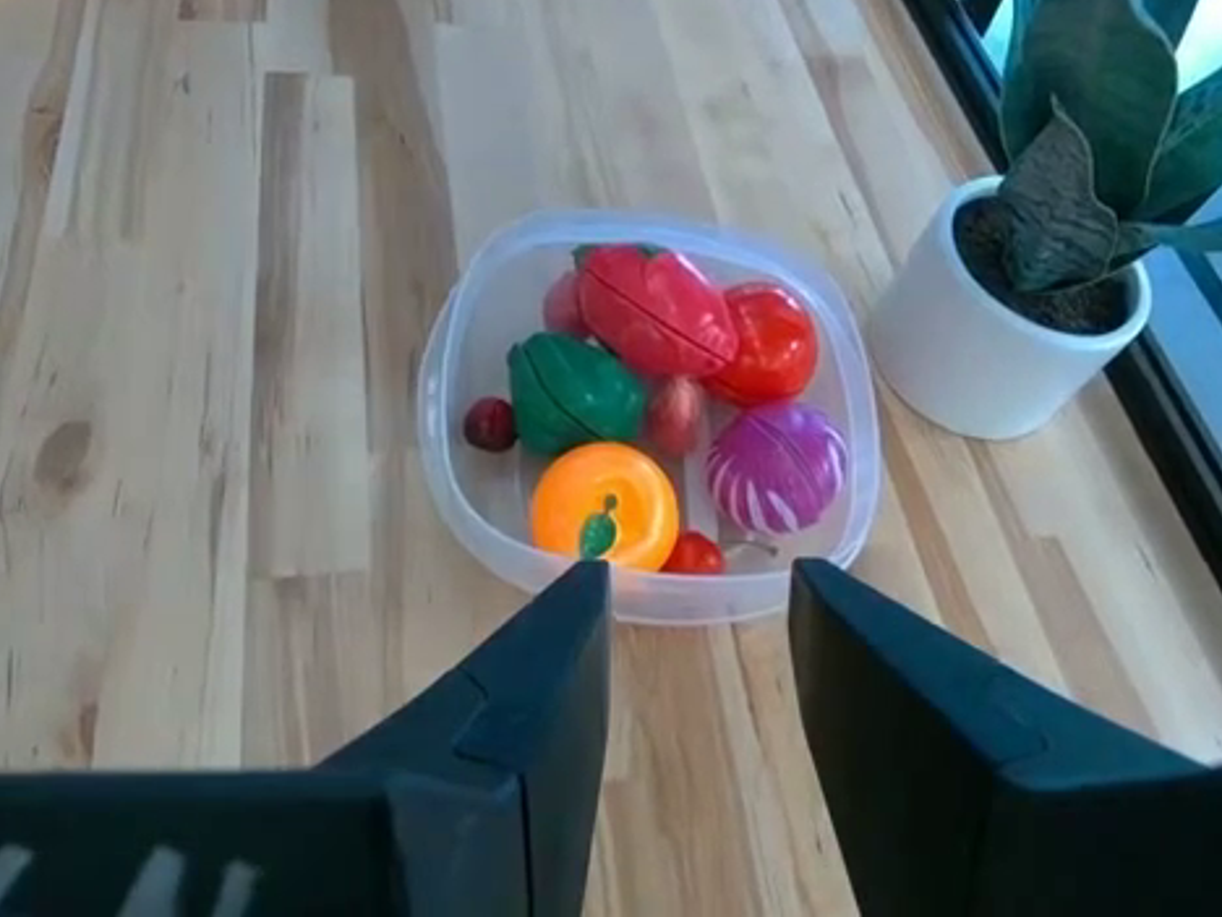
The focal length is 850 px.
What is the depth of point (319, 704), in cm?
28.9
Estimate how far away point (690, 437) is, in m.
0.337
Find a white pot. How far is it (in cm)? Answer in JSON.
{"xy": [1009, 330], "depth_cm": 34.4}
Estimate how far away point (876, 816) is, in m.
0.079
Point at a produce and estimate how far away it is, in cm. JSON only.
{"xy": [664, 398], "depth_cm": 33.4}
